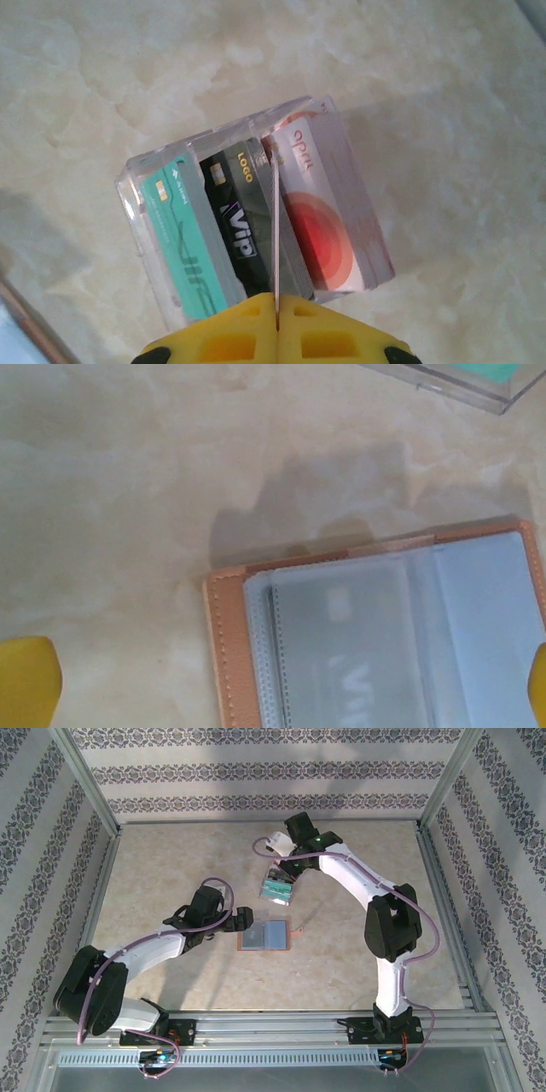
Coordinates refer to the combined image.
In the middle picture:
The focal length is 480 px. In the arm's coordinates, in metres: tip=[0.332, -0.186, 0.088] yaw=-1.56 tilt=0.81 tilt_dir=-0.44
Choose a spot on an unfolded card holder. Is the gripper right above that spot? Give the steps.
Unfolded card holder: pixel (228, 682)
Where the gripper would land: (198, 644)
Offset right in the image ≈ 0.011 m
Offset up in the image ≈ -0.012 m
Image right, in the arm's axes = (cos(yaw), sin(yaw)) = (cos(-1.56), sin(-1.56)) = (0.011, -1.000)
Image up, in the arm's axes = (-sin(yaw), cos(yaw)) = (1.000, 0.011)
Move = offset right · image right + offset up · image up = 0.011 · (0.011, -1.000) + (-0.012) · (1.000, 0.011) = (-0.012, -0.011) m
Target = tip + move = (0.332, -0.186) + (-0.012, -0.011) = (0.320, -0.197) m
Length of the move = √((-0.012)² + (-0.011)²) = 0.016 m
Lined up (within 0.02 m)? 0.016 < 0.02, so yes
